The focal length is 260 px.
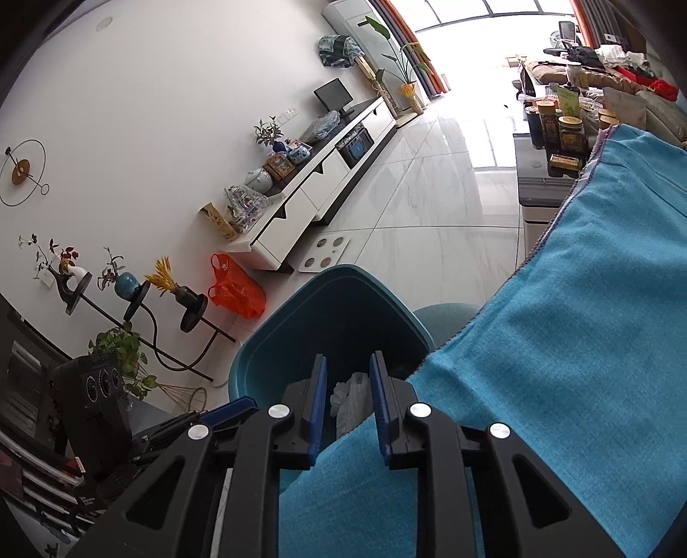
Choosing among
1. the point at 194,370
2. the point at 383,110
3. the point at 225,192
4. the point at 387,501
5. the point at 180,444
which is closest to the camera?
the point at 180,444

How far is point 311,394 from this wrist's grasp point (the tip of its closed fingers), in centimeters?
4.0

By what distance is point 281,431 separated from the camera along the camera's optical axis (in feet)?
0.242

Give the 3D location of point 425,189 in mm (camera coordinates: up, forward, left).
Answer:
(665, 1485, -487)

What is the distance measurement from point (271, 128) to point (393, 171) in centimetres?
99.7

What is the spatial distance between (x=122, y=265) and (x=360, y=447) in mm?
1444

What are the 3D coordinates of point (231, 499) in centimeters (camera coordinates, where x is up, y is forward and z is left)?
(-4.8, 4.5, 2.7)

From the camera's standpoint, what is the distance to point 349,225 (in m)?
1.654

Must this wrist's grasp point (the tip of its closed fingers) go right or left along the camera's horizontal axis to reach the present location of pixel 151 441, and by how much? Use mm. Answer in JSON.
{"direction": "left", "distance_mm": 144}

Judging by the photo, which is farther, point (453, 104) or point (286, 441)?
point (453, 104)

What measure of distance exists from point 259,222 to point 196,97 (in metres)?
1.101

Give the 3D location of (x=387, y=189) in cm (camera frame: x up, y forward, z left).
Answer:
(74.4, 169.6, -28.3)

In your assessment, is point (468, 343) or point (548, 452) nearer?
point (548, 452)

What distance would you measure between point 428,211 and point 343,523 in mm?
1463

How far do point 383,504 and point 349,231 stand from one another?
1.602m

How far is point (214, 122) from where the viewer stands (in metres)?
1.359

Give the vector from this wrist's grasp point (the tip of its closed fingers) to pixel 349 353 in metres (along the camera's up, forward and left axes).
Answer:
(-0.037, 0.213, -0.003)

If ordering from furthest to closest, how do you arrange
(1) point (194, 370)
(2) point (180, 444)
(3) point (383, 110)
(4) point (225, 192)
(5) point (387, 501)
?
(3) point (383, 110) → (4) point (225, 192) → (1) point (194, 370) → (5) point (387, 501) → (2) point (180, 444)

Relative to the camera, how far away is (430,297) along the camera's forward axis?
1.033 metres

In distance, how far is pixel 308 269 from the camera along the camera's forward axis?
1582 mm

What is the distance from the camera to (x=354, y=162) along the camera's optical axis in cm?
188.6

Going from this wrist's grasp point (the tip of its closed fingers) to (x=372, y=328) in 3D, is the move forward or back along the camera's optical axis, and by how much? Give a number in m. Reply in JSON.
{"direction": "forward", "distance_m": 0.173}

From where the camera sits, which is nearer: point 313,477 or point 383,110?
point 313,477

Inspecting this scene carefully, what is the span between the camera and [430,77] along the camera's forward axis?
2.286 metres

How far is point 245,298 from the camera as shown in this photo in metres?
1.466

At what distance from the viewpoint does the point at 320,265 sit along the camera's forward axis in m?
1.543

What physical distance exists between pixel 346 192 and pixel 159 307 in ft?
5.021
